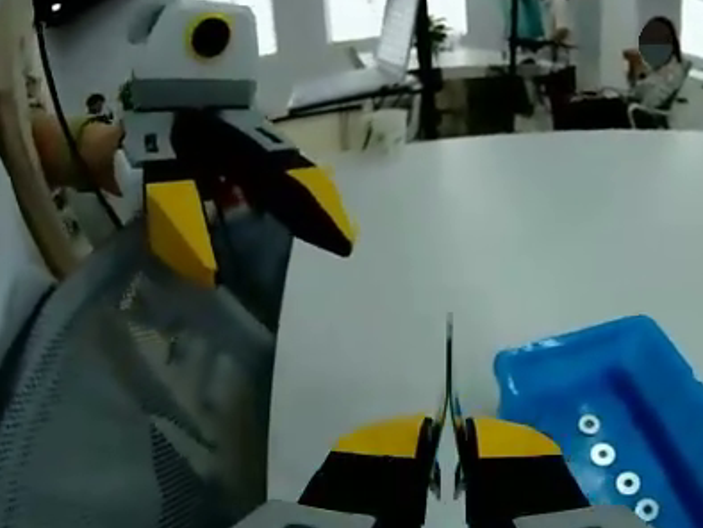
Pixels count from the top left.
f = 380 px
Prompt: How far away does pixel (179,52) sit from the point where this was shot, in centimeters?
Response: 16.5 cm

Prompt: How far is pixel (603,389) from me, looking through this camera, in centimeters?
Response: 21.6 cm

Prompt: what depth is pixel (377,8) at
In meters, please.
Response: 3.413 m

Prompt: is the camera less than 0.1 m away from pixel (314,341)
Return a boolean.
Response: false

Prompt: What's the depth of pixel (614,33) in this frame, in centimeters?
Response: 267.8 cm

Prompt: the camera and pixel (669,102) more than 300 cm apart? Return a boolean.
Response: false

